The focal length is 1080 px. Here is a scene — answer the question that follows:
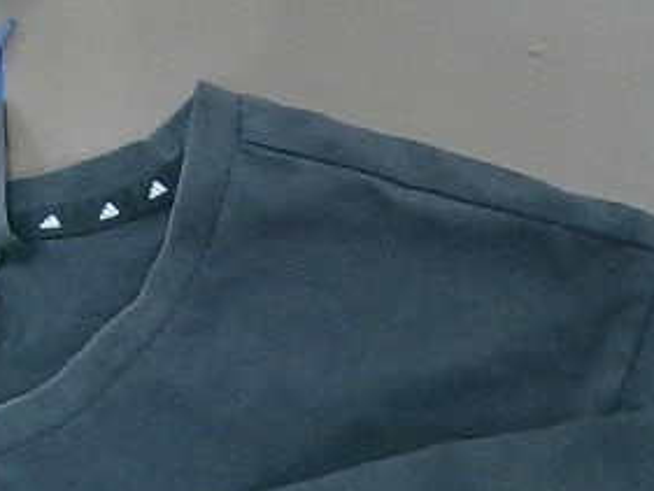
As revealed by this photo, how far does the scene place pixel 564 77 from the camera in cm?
30.7

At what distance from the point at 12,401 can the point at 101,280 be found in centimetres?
4.8

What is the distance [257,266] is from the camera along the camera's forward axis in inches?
12.57

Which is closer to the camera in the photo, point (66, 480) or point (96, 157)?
point (66, 480)

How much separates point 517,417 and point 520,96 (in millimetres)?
91

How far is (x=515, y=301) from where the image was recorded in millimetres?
293

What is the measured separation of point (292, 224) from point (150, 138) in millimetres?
60

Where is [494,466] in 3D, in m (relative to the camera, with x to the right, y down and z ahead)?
(0.043, 0.057, 0.276)

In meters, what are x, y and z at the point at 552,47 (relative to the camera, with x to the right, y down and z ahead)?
(0.063, -0.056, 0.309)

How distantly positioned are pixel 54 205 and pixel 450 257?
13.2 cm

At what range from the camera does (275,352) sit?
0.313 meters

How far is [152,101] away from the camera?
35.0 centimetres

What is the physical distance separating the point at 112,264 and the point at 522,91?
135mm

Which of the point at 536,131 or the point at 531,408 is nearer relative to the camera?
the point at 531,408

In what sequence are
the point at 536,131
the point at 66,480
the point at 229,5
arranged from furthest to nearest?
1. the point at 229,5
2. the point at 66,480
3. the point at 536,131

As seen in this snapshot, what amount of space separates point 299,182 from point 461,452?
0.299 ft

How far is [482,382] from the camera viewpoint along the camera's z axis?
291 mm

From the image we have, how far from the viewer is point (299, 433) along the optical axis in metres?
0.305

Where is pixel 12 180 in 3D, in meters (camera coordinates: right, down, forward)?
(-0.105, -0.022, 0.356)

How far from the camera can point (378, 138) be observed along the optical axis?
313 mm

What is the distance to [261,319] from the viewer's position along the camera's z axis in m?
0.317

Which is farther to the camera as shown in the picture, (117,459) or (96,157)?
(96,157)

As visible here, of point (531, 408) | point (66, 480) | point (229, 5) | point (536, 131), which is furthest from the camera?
point (229, 5)
